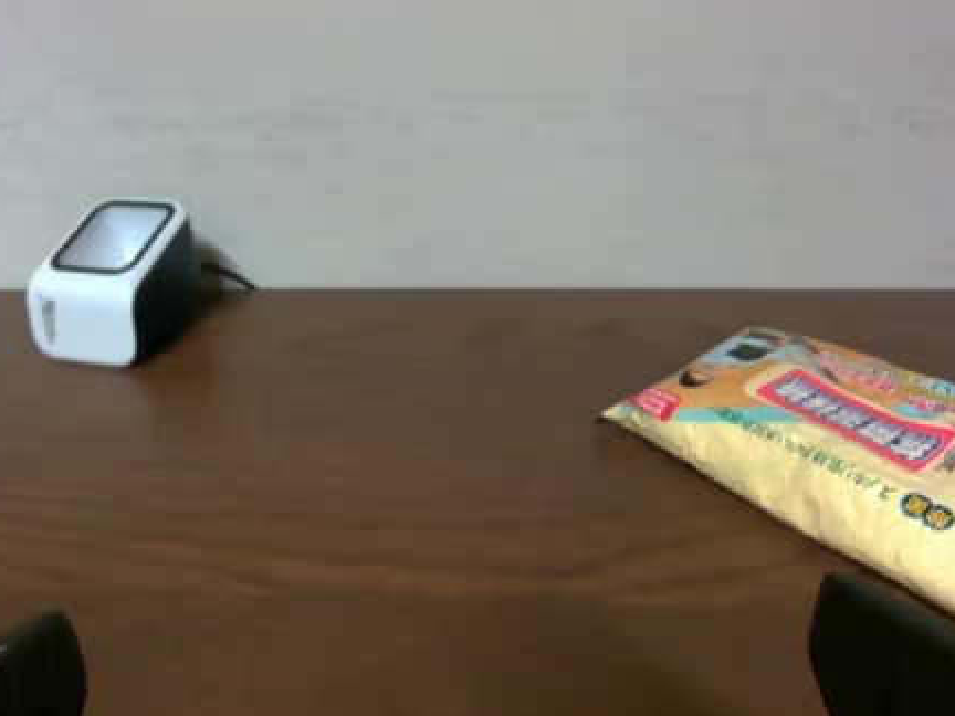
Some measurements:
distance from fingertips to the wipes packet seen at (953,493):
31.3 cm.
